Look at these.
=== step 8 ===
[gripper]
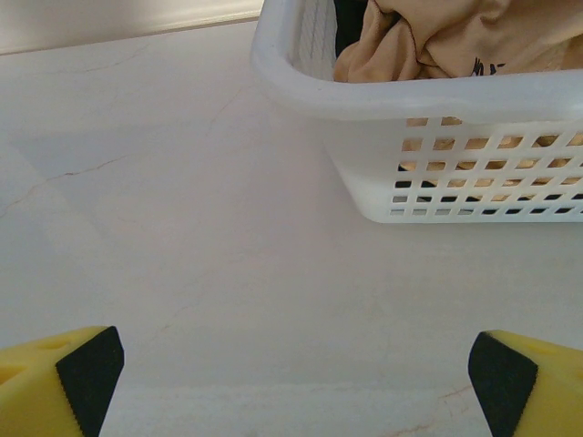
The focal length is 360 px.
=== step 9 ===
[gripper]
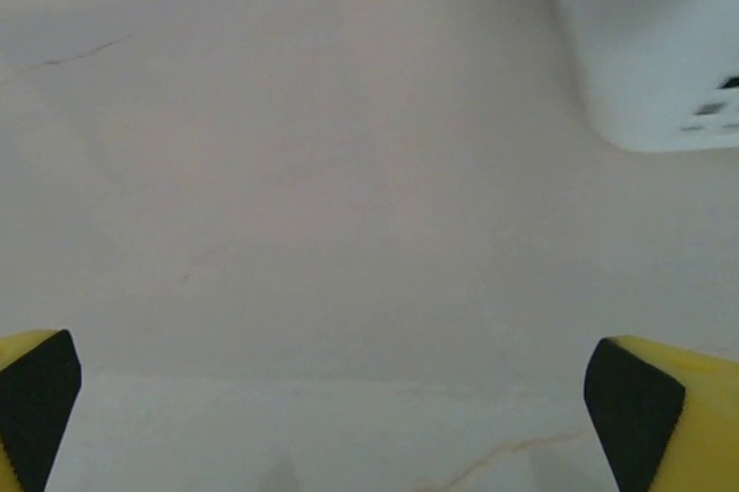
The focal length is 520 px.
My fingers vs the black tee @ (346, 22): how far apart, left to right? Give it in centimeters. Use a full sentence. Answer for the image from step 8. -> The left-right offset of the black tee @ (346, 22) with respect to the end effector is 3.2 centimetres to the right.
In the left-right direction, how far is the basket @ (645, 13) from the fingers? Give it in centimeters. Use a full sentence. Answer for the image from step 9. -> Measured sideways from the fingers, the position of the basket @ (645, 13) is 7.0 centimetres to the right.
